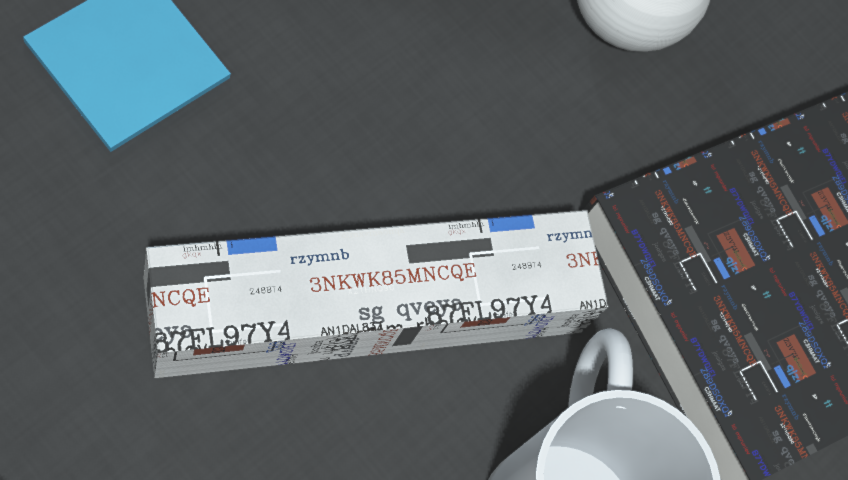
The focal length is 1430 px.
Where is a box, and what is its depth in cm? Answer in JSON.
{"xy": [369, 291], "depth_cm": 60.6}
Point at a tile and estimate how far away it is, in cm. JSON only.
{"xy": [126, 63], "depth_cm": 65.8}
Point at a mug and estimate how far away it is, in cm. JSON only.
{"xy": [612, 430], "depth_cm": 60.2}
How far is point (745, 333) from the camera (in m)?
0.648
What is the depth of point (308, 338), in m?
0.595
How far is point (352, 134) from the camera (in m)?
0.675
